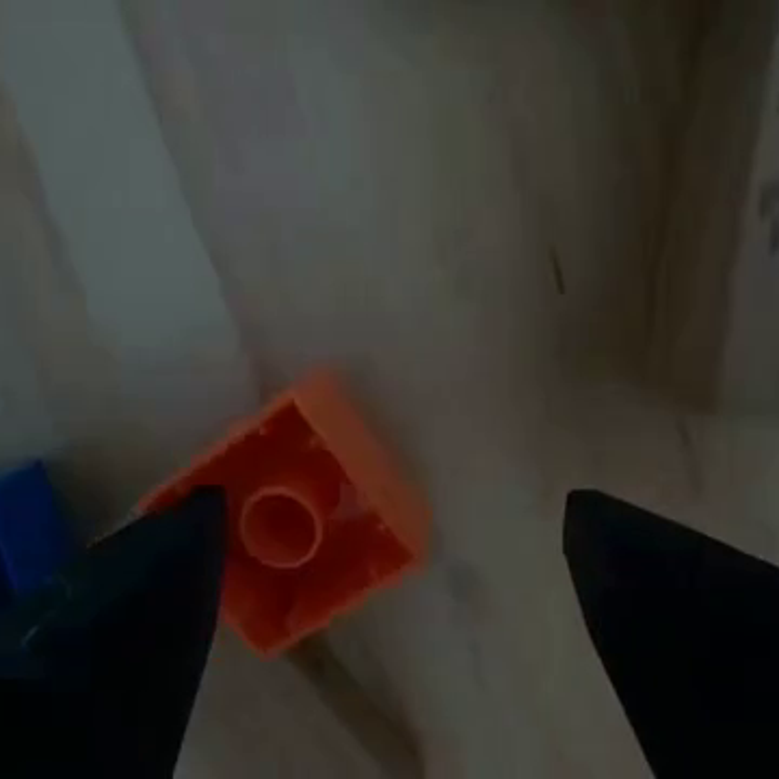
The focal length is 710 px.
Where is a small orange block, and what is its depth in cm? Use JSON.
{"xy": [325, 509], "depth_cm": 10.3}
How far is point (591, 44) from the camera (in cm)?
11.4
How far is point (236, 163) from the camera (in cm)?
12.2
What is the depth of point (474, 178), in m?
0.119
